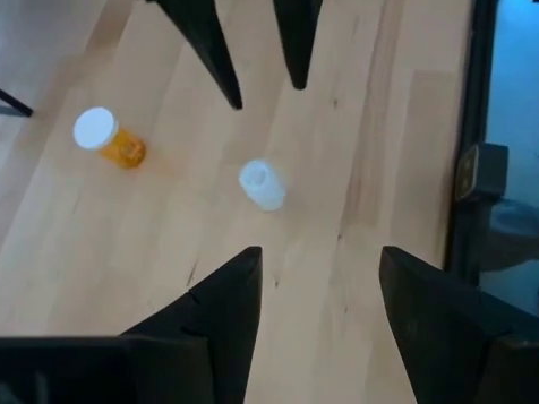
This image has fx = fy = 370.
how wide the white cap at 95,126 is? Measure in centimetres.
4.5 centimetres
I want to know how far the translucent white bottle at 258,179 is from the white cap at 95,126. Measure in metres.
0.182 metres
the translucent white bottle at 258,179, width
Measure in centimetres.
3.6 centimetres
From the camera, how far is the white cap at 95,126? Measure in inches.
14.5 inches
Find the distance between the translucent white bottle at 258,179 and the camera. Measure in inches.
12.9 inches
